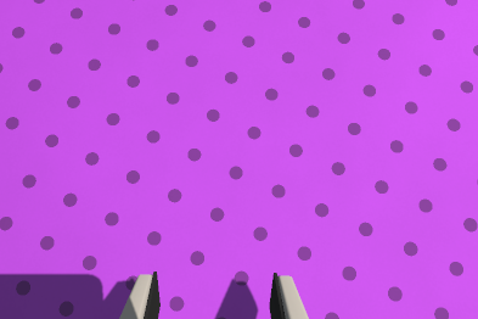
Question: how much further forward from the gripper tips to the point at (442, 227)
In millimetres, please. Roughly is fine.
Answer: 25 millimeters.

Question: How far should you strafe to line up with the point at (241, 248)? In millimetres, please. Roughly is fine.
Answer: Right: 8 millimeters.

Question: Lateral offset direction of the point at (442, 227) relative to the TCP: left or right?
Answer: Right.

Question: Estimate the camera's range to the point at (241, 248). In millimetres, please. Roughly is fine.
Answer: 116 millimeters.

